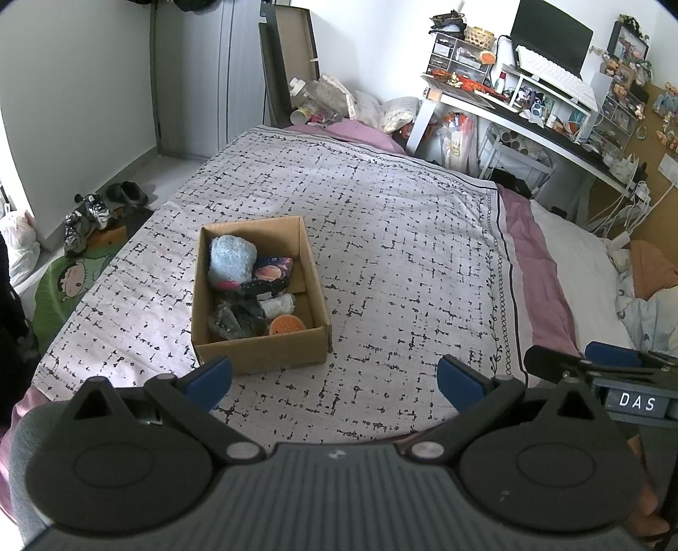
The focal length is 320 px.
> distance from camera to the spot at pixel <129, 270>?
Around 0.446 metres.
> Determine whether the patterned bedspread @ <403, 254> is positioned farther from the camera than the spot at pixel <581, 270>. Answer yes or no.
no
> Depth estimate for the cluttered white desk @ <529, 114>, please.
Estimated at 0.788 metres.
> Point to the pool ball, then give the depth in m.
This photo doesn't show any pool ball.
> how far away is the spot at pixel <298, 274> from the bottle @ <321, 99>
Roughly 0.798 metres in a straight line.
